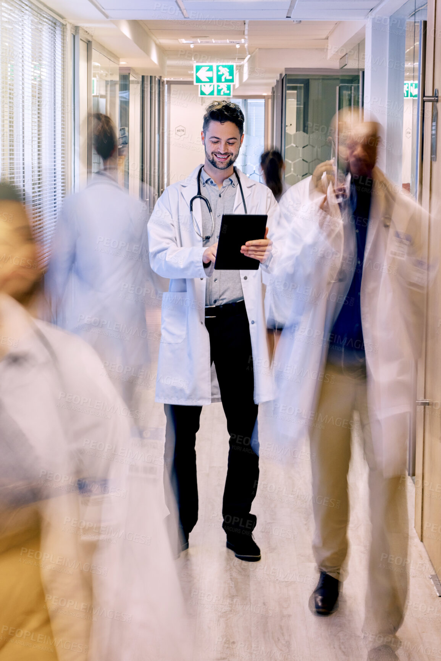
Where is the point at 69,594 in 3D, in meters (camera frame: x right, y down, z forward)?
(-0.28, 0.49, 1.25)

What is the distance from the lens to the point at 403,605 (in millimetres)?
2172

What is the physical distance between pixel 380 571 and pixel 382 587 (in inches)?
2.2

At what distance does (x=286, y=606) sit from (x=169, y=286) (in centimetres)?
129

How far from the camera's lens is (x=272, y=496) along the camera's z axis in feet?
11.1

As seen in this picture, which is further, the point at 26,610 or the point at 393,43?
the point at 393,43

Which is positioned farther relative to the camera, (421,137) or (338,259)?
(421,137)

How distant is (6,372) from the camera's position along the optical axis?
1233mm

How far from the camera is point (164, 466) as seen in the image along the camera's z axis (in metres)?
2.79

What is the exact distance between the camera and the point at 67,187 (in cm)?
605

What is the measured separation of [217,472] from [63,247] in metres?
1.53

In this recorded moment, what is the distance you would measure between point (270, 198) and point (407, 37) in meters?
3.00

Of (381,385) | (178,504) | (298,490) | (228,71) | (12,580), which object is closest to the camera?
(12,580)

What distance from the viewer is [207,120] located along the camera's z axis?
2641 millimetres

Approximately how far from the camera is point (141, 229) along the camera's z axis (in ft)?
10.0

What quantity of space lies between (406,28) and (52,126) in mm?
2983

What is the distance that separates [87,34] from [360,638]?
19.5ft

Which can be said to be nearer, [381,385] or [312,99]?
[381,385]

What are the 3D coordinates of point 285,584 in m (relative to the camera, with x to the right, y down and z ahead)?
(0.26, 0.99, 2.62)

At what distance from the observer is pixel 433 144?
104 inches

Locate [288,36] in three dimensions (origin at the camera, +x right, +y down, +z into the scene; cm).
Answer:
(89, -381, 867)

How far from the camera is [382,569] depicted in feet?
7.02

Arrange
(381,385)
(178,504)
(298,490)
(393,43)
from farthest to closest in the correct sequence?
1. (393,43)
2. (298,490)
3. (178,504)
4. (381,385)
